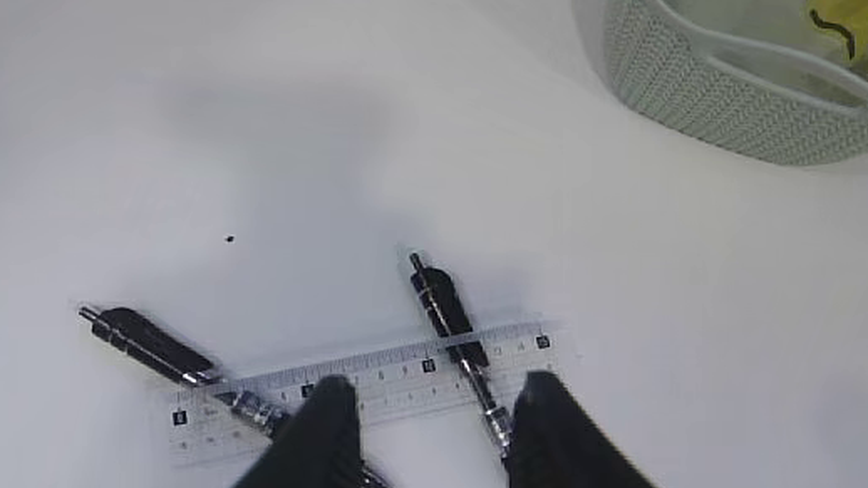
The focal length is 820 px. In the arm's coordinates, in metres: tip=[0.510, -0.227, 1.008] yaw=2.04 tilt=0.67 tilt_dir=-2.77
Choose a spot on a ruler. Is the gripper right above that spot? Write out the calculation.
Ruler: at (401, 383)
Going straight down, the gripper lands at: (380, 416)
Error right in the picture: about 0.008 m
Error up in the picture: about 0.013 m
Picture right, in the arm's axes = (cos(yaw), sin(yaw)) = (cos(2.04), sin(2.04)) = (-0.452, 0.892)
Picture up, in the arm's axes = (-sin(yaw), cos(yaw)) = (-0.892, -0.452)
Move = error right * picture right + error up * picture up = 0.008 * (-0.452, 0.892) + 0.013 * (-0.892, -0.452) = (-0.015, 0.001) m
Target = tip + move = (0.510, -0.227) + (-0.015, 0.001) = (0.495, -0.226) m
Distance to move = sqrt((-0.015)^2 + 0.001^2) = 0.015 m
Lined up (within 0.02 m)? 0.015 < 0.02, so yes
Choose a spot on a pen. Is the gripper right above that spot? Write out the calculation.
Pen: at (123, 329)
Going straight down, the gripper lands at: (380, 416)
Error right in the picture: about -0.104 m
Error up in the picture: about 0.035 m
Picture right, in the arm's axes = (cos(yaw), sin(yaw)) = (cos(2.04), sin(2.04)) = (-0.452, 0.892)
Picture up, in the arm's axes = (-sin(yaw), cos(yaw)) = (-0.892, -0.452)
Move = error right * picture right + error up * picture up = -0.104 * (-0.452, 0.892) + 0.035 * (-0.892, -0.452) = (0.016, -0.109) m
Target = tip + move = (0.510, -0.227) + (0.016, -0.109) = (0.526, -0.336) m
Distance to move = sqrt(0.016^2 + (-0.109)^2) = 0.110 m
Lined up (within 0.02 m)? 0.110 >= 0.02, so no
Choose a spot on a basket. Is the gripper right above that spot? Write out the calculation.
Basket: at (763, 99)
Going straight down, the gripper lands at: (380, 416)
Error right in the picture: about 0.150 m
Error up in the picture: about 0.123 m
Picture right, in the arm's axes = (cos(yaw), sin(yaw)) = (cos(2.04), sin(2.04)) = (-0.452, 0.892)
Picture up, in the arm's axes = (-sin(yaw), cos(yaw)) = (-0.892, -0.452)
Move = error right * picture right + error up * picture up = 0.150 * (-0.452, 0.892) + 0.123 * (-0.892, -0.452) = (-0.178, 0.078) m
Target = tip + move = (0.510, -0.227) + (-0.178, 0.078) = (0.332, -0.149) m
Distance to move = sqrt((-0.178)^2 + 0.078^2) = 0.194 m
Lined up (within 0.02 m)? 0.194 >= 0.02, so no
